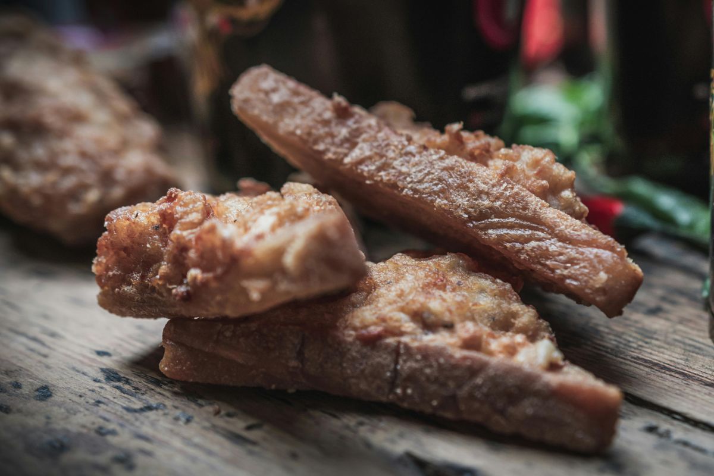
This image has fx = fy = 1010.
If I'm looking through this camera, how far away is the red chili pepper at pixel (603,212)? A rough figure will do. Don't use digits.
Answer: Twenty-five centimetres
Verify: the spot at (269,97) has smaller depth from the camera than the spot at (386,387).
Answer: Nope
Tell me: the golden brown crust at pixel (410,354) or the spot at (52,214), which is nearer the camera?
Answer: The golden brown crust at pixel (410,354)
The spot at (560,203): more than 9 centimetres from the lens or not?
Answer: Yep
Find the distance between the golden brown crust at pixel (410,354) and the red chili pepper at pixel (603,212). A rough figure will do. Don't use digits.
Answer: Ten centimetres
